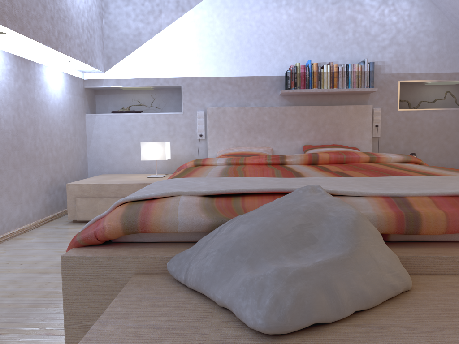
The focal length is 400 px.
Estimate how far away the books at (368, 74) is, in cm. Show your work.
Opposite edges: (365, 59), (365, 88)
Actual size ≈ 28.3 cm
Size in the image = 88 - 59 = 29 px
Distance from the camera = focal length × actual size / size in the image = 400 × 28.3 / 29 = 390.3 cm
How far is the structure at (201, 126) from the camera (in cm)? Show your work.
Opposite edges: (200, 110), (201, 139)
Actual size ≈ 29.2 cm
Size in the image = √((201 - 200)² + (139 - 110)²) = 29 px
Distance from the camera = focal length × actual size / size in the image = 400 × 29.2 / 29 = 402.8 cm
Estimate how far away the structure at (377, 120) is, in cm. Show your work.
Opposite edges: (377, 108), (376, 137)
Actual size ≈ 29.1 cm
Size in the image = √((377 - 376)² + (137 - 108)²) = 29 px
Distance from the camera = focal length × actual size / size in the image = 400 × 29.1 / 29 = 401.4 cm
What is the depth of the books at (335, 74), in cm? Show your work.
Opposite edges: (335, 62), (332, 88)
Actual size ≈ 26.2 cm
Size in the image = √((335 - 332)² + (88 - 62)²) = 26 px
Distance from the camera = focal length × actual size / size in the image = 400 × 26.2 / 26 = 403.1 cm
